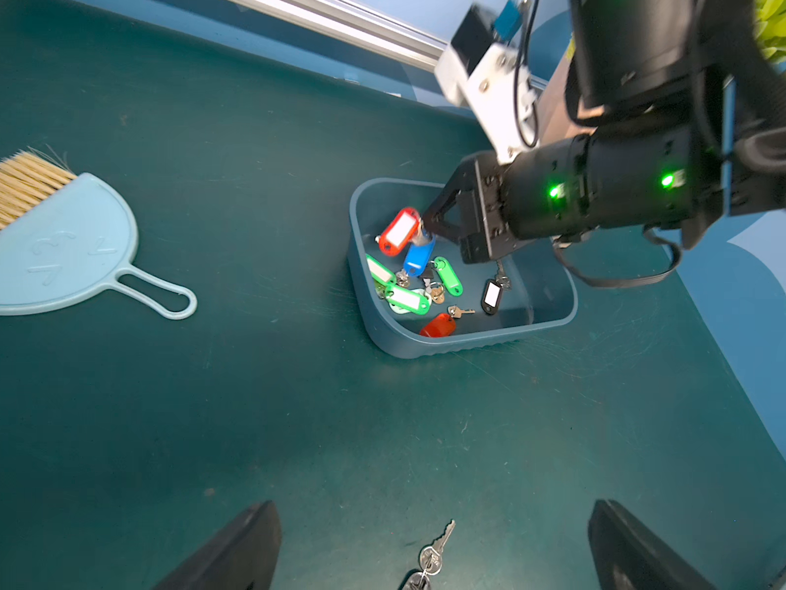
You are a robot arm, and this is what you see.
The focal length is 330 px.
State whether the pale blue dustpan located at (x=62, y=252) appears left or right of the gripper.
left
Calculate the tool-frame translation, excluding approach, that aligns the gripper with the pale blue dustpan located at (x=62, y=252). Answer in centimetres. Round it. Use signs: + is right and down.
(-26, -2)
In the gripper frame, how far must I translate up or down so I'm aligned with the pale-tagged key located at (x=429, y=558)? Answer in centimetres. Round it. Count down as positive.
18
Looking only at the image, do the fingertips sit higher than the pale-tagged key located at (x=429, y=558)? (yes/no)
yes
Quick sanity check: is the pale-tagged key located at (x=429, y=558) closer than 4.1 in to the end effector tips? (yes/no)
no
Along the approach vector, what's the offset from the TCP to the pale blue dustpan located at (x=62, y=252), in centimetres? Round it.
16
